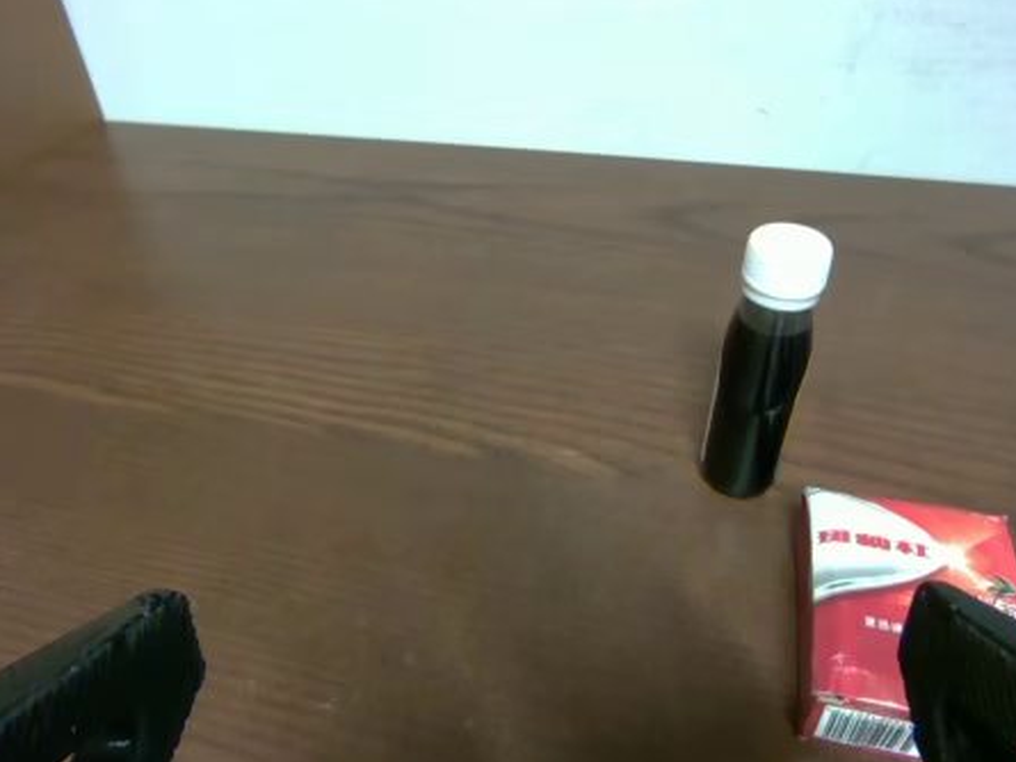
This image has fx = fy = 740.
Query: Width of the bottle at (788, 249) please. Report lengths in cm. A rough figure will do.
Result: It measures about 3 cm.
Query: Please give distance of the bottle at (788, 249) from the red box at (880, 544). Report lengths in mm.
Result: I get 107 mm.
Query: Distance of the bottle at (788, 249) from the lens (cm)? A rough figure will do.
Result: Approximately 25 cm.
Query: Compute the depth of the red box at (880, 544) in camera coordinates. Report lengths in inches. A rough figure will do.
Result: It's roughly 10 in from the lens.
